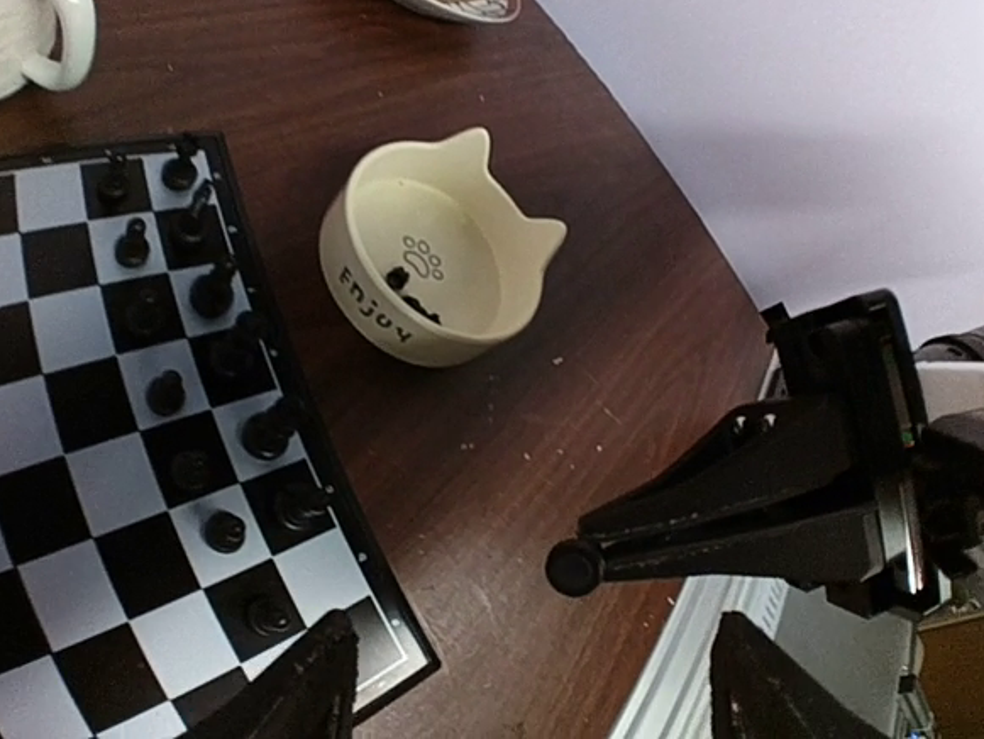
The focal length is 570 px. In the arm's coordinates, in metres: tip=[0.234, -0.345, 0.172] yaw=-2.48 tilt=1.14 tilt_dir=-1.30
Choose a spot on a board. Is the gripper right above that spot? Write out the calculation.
Board: at (114, 633)
Spot straight below the gripper: (286, 642)
Gap right in the image ≈ -0.070 m
Gap up in the image ≈ -0.012 m
Image right, in the arm's axes = (cos(yaw), sin(yaw)) = (cos(-2.48), sin(-2.48)) = (-0.789, -0.614)
Image up, in the arm's axes = (-sin(yaw), cos(yaw)) = (0.614, -0.789)
Move = gap right × image right + gap up × image up = -0.070 × (-0.789, -0.614) + (-0.012) × (0.614, -0.789) = (0.048, 0.052) m
Goal = tip + move = (0.234, -0.345) + (0.048, 0.052) = (0.282, -0.293) m
Length of the move = √(0.048² + 0.052²) = 0.071 m
Lined up (within 0.02 m)? 0.071 ≥ 0.02, so no
